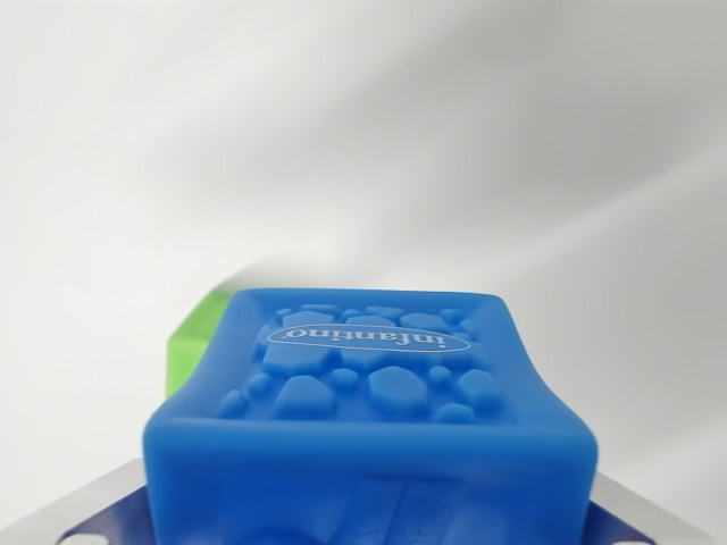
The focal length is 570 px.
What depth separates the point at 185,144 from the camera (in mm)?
245

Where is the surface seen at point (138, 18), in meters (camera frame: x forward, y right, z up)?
(0.231, -0.093, 0.102)

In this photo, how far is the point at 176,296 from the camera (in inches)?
10.44

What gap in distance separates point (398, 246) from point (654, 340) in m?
0.128

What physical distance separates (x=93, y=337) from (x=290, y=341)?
0.712ft

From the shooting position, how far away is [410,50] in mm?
233

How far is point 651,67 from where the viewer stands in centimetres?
23.4

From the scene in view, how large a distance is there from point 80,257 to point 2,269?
36mm

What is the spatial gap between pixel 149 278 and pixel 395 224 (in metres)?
0.115

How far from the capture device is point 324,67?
0.235 meters

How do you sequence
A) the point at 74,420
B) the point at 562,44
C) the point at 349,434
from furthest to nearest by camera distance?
the point at 74,420, the point at 562,44, the point at 349,434

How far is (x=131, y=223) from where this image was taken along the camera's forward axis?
10.05 inches

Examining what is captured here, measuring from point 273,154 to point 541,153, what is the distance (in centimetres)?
11.4

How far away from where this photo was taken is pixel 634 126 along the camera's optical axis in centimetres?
24.1

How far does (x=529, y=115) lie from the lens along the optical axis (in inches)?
9.45

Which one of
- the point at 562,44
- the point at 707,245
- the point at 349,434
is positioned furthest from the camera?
the point at 707,245

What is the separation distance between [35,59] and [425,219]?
0.569ft

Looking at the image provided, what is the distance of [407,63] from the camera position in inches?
9.24

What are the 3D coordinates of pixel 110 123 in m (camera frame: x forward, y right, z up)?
(0.243, -0.110, 0.063)

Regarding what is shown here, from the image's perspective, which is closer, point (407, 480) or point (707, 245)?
point (407, 480)

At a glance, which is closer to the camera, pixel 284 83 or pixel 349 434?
pixel 349 434

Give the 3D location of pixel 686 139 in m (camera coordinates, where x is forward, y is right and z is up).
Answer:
(0.242, 0.131, 0.057)
